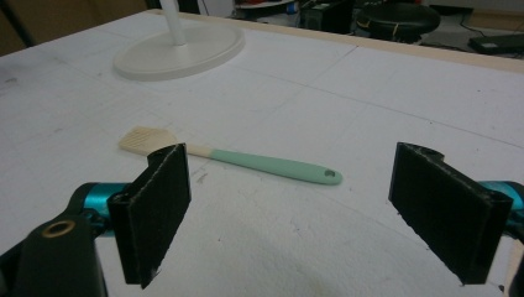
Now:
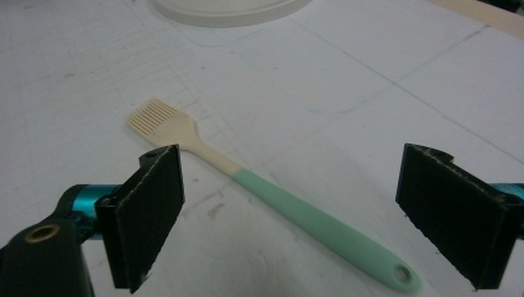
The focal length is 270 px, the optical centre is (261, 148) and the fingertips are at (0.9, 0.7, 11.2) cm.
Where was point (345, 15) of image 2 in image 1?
[265, 55]
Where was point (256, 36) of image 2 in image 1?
[205, 78]
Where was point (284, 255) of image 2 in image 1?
[256, 188]
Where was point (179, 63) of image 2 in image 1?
[150, 105]
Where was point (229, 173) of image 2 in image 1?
[206, 155]
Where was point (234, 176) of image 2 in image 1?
[210, 156]
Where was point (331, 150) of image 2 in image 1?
[274, 128]
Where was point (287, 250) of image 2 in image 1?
[257, 186]
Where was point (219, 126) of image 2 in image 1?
[192, 134]
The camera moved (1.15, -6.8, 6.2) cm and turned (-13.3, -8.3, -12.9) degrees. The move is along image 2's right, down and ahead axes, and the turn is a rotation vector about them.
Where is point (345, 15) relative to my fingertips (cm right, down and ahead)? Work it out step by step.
In image 1: (265, 55)
Lens distortion: small
Without the rotation = (265, 55) rotated by (13.3, 8.3, 12.9) degrees = (339, -16)
Parallax in y = -16 − 15 = -31 px
Pixels from centre = -16 − 148 = -164 px
Depth = (focal length × move down − pixels from centre × move ahead) / parallax = (270 × (-6.8) − (-164) × 6.2) / (-31) = (-1836 − (-1016.8)) / (-31) = -819.2 / (-31) = 26.4 cm
Right of the camera = (x − centre x) × depth / focal length = (345 − 261) × 26.4 / 270 = 8.2 cm
Down from the camera = (y − centre y) × depth / focal length = (15 − 148) × 26.4 / 270 = -13.0 cm
Offset = (right, down, depth) − fingertips = (8.2, -13.0, 26.4) − (0.9, 0.7, 11.2) = (7.3, -13.7, 15.2) cm
Between the fingers? no
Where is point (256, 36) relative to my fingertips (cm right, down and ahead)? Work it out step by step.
In image 1: (205, 78)
Lens distortion: small
Without the rotation = (205, 78) rotated by (13.3, 8.3, 12.9) degrees = (267, 0)
Parallax in y = 0 − 36 = -36 px
Pixels from centre = 0 − 148 = -148 px
Depth = (focal length × move down − pixels from centre × move ahead) / parallax = (270 × (-6.8) − (-148) × 6.2) / (-36) = (-1836 − (-917.6)) / (-36) = -918.4 / (-36) = 25.5 cm
Right of the camera = (x − centre x) × depth / focal length = (256 − 261) × 25.5 / 270 = -0.5 cm
Down from the camera = (y − centre y) × depth / focal length = (36 − 148) × 25.5 / 270 = -10.6 cm
Offset = (right, down, depth) − fingertips = (-0.5, -10.6, 25.5) − (0.9, 0.7, 11.2) = (-1.4, -11.3, 14.3) cm
Between the fingers? no
